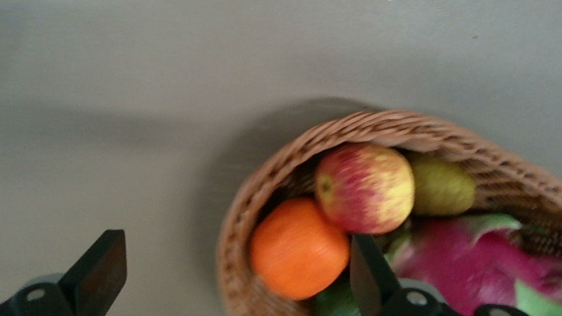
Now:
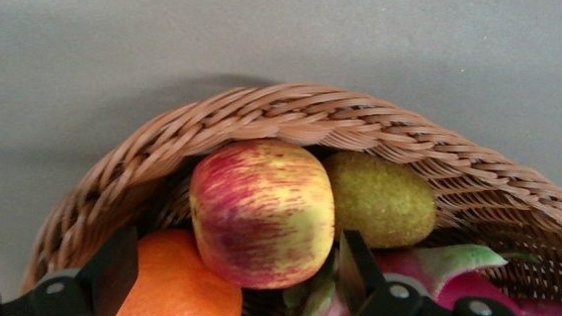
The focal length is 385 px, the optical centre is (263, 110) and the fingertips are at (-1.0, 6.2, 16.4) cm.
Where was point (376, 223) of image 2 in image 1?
[437, 198]
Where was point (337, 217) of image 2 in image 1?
[415, 192]
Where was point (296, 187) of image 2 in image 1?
[392, 173]
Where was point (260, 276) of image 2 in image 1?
[367, 225]
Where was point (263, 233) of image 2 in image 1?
[372, 199]
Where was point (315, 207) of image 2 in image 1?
[403, 185]
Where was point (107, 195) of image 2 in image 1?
[283, 172]
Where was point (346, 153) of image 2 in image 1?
[417, 153]
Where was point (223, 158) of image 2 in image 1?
[347, 154]
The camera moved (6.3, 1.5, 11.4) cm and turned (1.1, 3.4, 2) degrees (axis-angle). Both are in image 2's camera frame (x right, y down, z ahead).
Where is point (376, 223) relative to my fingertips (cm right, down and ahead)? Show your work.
In image 1: (437, 198)
Lens distortion: small
Without the rotation = (437, 198) rotated by (-1.1, -3.4, -2) degrees = (414, 198)
Shift in x = 414 - 376 = 38 px
Pixels from centre = 414 - 263 = 151 px
Depth = (focal length × move right - pixels from centre × move ahead) / shift = (385 × 6.3 - 151 × 11.4) / 38 = (2425.5 - 1721.4) / 38 = 704.1 / 38 = 18.5 cm
Right of the camera = (x - centre x) × depth / focal length = (376 - 263) × 18.5 / 385 = 5.4 cm
Down from the camera = (y - centre y) × depth / focal length = (223 - 110) × 18.5 / 385 = 5.4 cm
Offset = (right, down, depth) - fingertips = (5.4, 5.4, 18.5) - (-1.0, 6.2, 16.4) = (6.4, -0.8, 2.1) cm
Is that point where the fingertips would close? no
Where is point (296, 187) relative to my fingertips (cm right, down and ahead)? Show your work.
In image 1: (392, 173)
Lens distortion: small
Without the rotation = (392, 173) rotated by (-1.1, -3.4, -2) degrees = (370, 175)
Shift in x = 370 - 296 = 74 px
Pixels from centre = 370 - 263 = 107 px
Depth = (focal length × move right - pixels from centre × move ahead) / shift = (385 × 6.3 - 107 × 11.4) / 74 = (2425.5 - 1219.8) / 74 = 1205.7 / 74 = 16.3 cm
Right of the camera = (x - centre x) × depth / focal length = (296 - 263) × 16.3 / 385 = 1.4 cm
Down from the camera = (y - centre y) × depth / focal length = (187 - 110) × 16.3 / 385 = 3.3 cm
Offset = (right, down, depth) - fingertips = (1.4, 3.3, 16.3) - (-1.0, 6.2, 16.4) = (2.4, -2.9, -0.1) cm
Is that point where the fingertips would close? no
